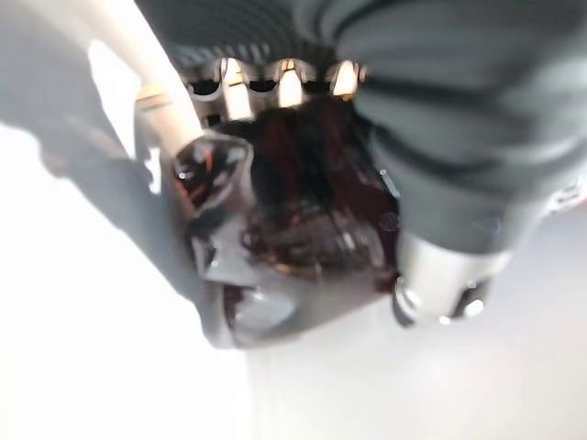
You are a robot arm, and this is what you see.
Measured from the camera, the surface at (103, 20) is 3.5 inches away.
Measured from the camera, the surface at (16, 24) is 2.6 inches away.
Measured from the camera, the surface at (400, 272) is 3.1 inches away.
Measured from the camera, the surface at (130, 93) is 3.9 inches away.
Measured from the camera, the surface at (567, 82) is 1.6 inches away.
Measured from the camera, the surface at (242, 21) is 2.7 inches away.
